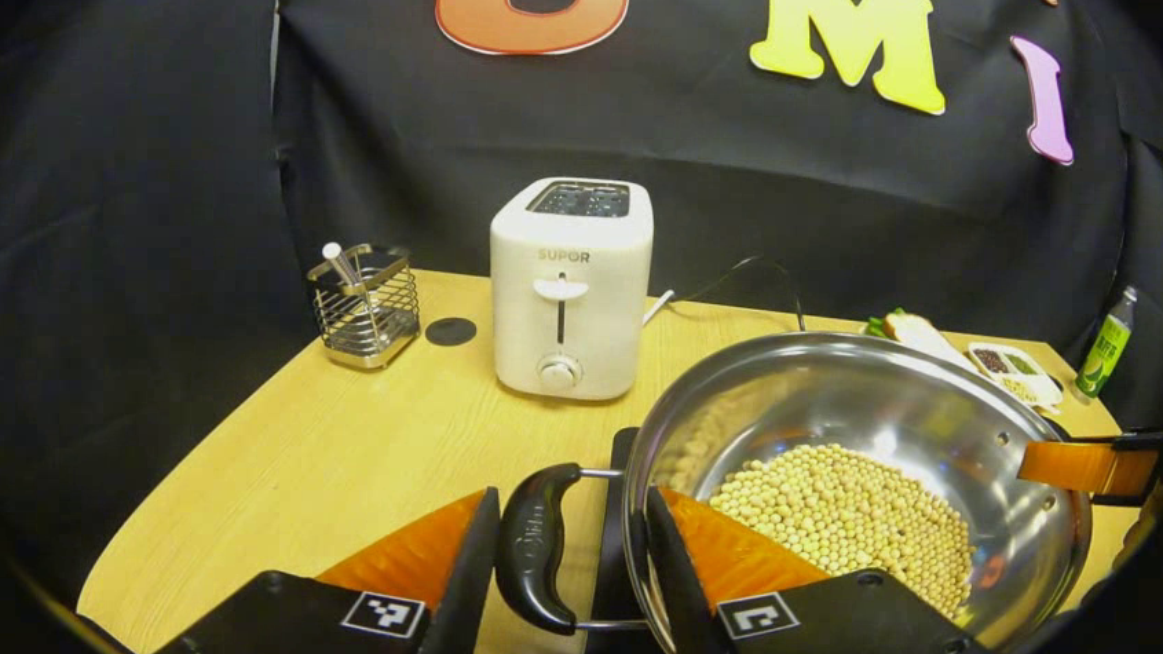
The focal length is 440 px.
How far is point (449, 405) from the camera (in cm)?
32.8
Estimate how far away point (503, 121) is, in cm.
53.5
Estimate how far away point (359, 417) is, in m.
0.300
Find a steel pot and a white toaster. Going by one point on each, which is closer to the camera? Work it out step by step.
Steel pot: pixel (786, 390), depth ≈ 24.1 cm
White toaster: pixel (571, 231), depth ≈ 29.1 cm
Compare the depths: 24.1 < 29.1
Closer: steel pot
